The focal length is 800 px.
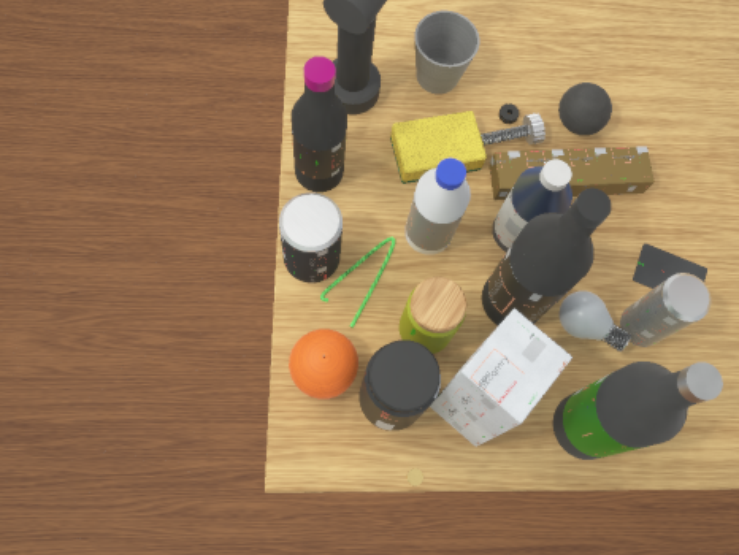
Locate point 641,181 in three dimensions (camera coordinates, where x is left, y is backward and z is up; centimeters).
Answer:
(-33.4, -96.1, 11.8)

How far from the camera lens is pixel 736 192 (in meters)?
1.006

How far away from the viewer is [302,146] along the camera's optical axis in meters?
0.865

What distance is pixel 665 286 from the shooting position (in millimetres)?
823

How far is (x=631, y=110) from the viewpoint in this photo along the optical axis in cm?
103.2

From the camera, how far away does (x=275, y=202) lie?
73.80 inches

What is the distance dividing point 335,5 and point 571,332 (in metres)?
0.444

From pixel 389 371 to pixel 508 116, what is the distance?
1.353 ft

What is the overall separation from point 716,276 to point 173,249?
1.223 metres

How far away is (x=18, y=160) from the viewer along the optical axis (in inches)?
73.48

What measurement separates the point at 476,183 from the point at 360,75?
7.67 inches

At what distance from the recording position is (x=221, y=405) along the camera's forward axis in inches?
68.23

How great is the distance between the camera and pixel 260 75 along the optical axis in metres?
1.970

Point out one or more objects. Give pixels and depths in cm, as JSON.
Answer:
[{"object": "bolt", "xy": [527, 130], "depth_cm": 98.5}, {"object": "jar", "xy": [433, 313], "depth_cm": 81.5}, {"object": "bottle", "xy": [438, 206], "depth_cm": 82.8}, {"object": "bulb", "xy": [590, 319], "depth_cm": 89.0}]

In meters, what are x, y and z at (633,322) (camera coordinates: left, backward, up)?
(-0.302, -0.901, -0.052)
